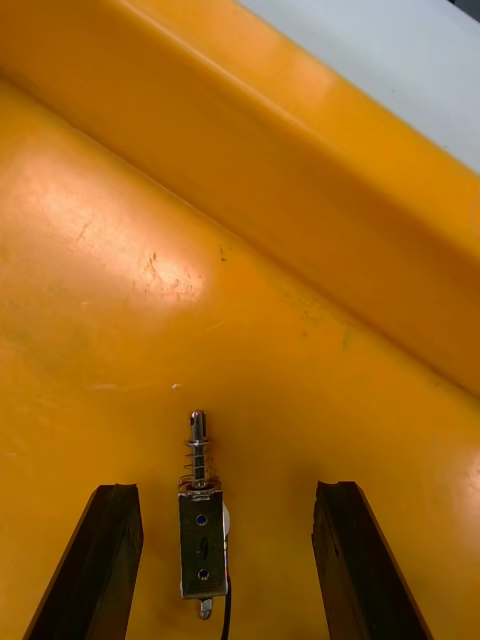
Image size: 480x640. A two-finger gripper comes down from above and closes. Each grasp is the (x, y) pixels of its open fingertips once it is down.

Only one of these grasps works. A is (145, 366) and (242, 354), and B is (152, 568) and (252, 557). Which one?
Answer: B

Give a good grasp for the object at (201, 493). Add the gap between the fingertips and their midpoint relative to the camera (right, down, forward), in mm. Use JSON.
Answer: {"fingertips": [[144, 518], [260, 510]], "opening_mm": 38, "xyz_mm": [-9, 66, 127]}

